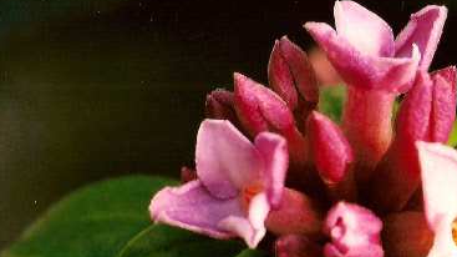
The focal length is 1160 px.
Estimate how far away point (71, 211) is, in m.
0.144
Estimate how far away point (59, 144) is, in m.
0.181
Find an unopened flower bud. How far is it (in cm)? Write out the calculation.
Position in the image: (410, 130)
Endpoints: (379, 212), (448, 67)
Apparent size = sqrt((448 - 379)^2 + (212 - 67)^2) = 161 px
Physical size: about 1.5 cm
Distance from the camera = focal length * physical size / apparent size = 1160 * 1.5 / 161 = 10.8 cm
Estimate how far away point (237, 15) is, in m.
0.167
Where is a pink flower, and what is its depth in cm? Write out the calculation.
Position in the image: (375, 70)
Endpoints: (358, 179), (384, 21)
Apparent size = sqrt((384 - 358)^2 + (179 - 21)^2) = 160 px
Physical size: about 1.5 cm
Distance from the camera = focal length * physical size / apparent size = 1160 * 1.5 / 160 = 10.9 cm
